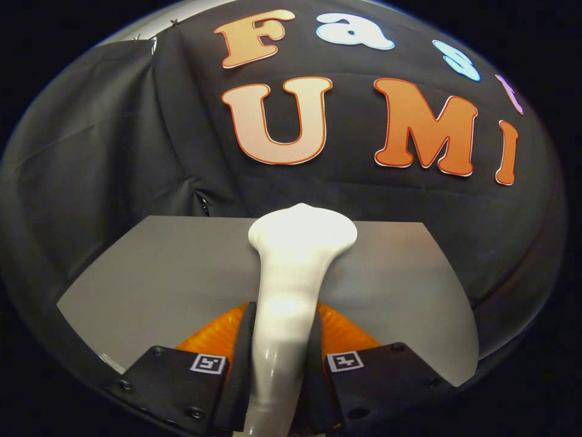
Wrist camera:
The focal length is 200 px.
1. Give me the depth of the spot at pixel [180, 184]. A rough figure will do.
69 centimetres
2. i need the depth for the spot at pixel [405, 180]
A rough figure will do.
54 centimetres
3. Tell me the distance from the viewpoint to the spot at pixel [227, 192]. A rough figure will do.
73 centimetres
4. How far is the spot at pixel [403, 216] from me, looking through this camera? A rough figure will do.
60 centimetres
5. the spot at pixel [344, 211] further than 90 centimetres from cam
nope
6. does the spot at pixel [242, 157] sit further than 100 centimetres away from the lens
nope
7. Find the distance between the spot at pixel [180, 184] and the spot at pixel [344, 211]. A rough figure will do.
63 centimetres
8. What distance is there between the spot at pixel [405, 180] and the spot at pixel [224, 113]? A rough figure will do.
63 centimetres
